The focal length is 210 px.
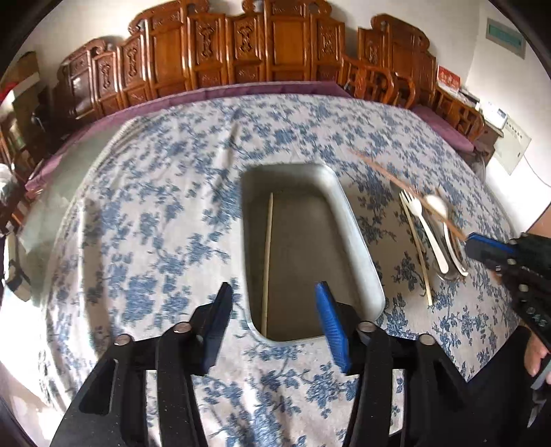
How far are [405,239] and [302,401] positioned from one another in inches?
9.94

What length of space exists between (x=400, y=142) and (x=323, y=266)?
42.3 centimetres

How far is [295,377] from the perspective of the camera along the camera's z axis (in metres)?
0.174

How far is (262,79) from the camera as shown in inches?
39.11

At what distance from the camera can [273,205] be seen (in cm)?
29.4

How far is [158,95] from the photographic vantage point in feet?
3.073

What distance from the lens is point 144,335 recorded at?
186mm

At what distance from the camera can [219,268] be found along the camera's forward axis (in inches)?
9.43

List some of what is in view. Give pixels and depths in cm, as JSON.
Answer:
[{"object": "grey rectangular tray", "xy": [358, 241], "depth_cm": 21.1}, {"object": "blue floral tablecloth", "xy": [155, 206], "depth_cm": 29.2}]

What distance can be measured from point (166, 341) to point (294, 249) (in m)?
0.204

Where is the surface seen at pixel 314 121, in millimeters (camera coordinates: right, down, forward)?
(94, -273, 456)

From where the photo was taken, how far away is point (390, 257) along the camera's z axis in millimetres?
253

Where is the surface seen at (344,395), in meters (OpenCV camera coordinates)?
(0.070, 0.163, 0.160)

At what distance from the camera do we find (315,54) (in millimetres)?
896

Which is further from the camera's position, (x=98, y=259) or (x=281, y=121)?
(x=281, y=121)

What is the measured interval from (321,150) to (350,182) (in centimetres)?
9.9

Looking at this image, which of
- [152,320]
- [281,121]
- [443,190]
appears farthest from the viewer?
[281,121]

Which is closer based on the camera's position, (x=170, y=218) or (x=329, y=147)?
(x=170, y=218)
